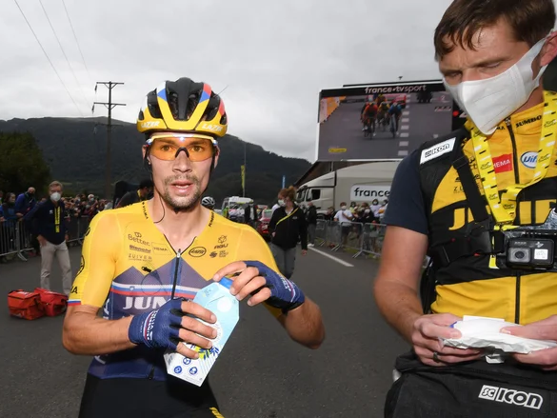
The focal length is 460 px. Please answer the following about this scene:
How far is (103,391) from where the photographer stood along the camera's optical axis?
1910 millimetres

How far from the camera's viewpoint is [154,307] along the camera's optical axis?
2.12 m

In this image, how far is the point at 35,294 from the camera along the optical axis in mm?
6884

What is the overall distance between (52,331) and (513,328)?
622 cm

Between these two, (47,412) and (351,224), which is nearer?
(47,412)

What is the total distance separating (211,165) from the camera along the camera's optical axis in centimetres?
239

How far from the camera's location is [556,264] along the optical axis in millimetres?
1474

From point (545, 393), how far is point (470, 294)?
36 centimetres

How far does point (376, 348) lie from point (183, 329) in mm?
4558

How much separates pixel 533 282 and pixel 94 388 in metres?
1.74

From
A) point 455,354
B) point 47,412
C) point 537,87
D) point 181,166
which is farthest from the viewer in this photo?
point 47,412

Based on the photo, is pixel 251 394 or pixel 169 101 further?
pixel 251 394

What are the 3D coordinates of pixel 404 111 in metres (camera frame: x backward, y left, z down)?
(-30.04, -8.11, -6.28)

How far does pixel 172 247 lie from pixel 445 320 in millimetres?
1355

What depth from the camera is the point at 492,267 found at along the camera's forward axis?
1551mm

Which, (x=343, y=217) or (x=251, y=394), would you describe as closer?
(x=251, y=394)

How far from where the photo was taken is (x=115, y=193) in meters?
8.11

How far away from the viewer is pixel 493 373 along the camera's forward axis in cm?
141

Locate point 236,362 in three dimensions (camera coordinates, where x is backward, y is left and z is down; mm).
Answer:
(-5063, 463, 1689)

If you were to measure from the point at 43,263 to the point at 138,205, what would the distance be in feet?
22.3

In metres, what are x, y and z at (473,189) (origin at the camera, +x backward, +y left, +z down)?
(-1.64, -0.68, -0.07)

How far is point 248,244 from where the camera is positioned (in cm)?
238

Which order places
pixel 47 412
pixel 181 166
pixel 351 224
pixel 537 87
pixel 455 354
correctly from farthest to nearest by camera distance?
pixel 351 224 > pixel 47 412 > pixel 181 166 > pixel 537 87 > pixel 455 354
